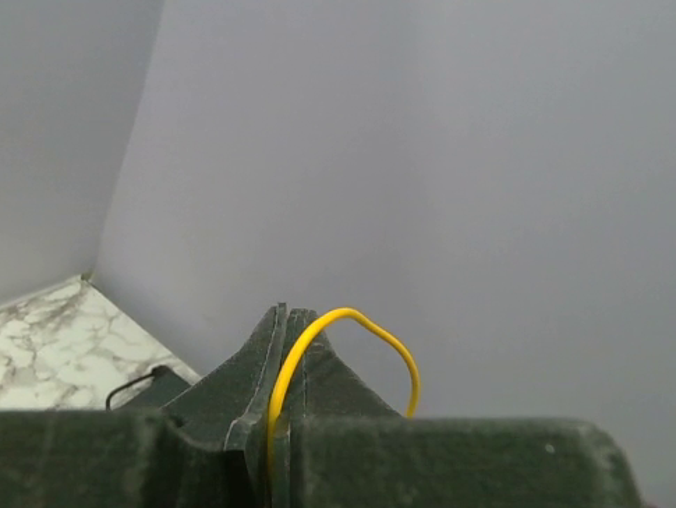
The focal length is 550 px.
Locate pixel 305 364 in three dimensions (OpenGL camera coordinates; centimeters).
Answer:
(-0.6, -2.1, -10.1)

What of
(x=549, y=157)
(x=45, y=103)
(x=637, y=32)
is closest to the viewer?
(x=637, y=32)

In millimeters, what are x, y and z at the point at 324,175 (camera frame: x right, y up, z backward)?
(-20, 110, -766)

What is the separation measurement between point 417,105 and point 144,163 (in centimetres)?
47.2

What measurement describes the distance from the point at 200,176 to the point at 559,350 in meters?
0.576

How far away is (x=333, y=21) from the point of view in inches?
27.63

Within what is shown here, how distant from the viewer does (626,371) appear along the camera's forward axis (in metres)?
0.668

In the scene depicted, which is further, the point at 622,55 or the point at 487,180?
the point at 487,180

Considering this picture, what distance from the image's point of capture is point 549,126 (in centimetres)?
63.2

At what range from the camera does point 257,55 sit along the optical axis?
0.759 m

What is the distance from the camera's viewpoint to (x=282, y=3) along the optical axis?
72.4 cm

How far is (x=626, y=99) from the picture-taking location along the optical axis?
1.943 ft

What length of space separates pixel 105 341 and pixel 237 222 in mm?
297

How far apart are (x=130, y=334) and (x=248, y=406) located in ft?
2.988

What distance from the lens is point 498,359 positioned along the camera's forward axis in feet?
2.404

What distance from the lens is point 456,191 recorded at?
696 millimetres

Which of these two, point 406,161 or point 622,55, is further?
point 406,161
